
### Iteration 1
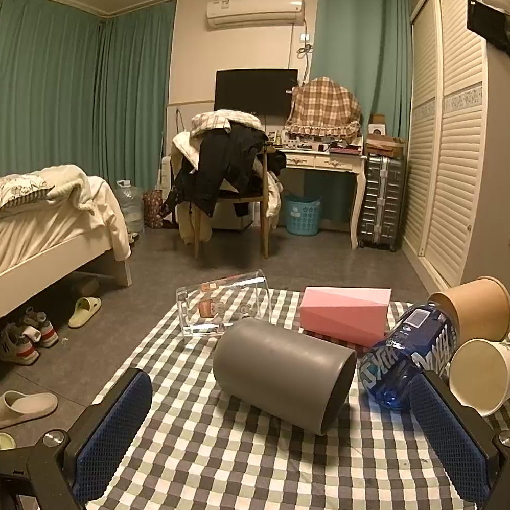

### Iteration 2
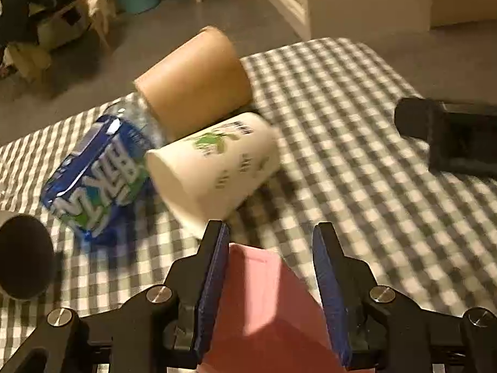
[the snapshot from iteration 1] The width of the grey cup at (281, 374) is 6.6 centimeters.
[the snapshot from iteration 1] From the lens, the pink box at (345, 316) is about 32.7 centimeters away.
